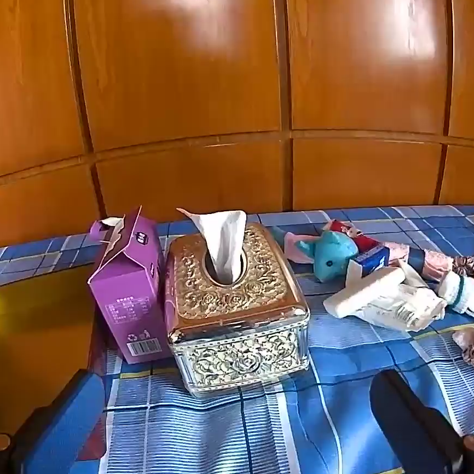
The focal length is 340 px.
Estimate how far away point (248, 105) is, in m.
0.568
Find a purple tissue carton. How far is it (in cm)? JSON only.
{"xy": [127, 289], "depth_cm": 30.3}
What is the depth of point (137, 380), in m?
0.336
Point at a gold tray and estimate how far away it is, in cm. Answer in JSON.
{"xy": [8, 346], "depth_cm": 38.8}
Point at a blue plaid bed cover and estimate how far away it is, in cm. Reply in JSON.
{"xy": [285, 472], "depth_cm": 23.6}
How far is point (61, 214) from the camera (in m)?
0.641
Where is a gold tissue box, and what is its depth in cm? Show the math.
Pixel: (239, 334)
Edge pixels: (165, 320), (302, 294)
Size in pixels = sqrt((302 - 165)^2 + (320 - 294)^2) = 139 px
Real size ≈ 11.7 cm
Distance = focal length * real size / size in pixels = 340 * 11.7 / 139 = 28.6 cm
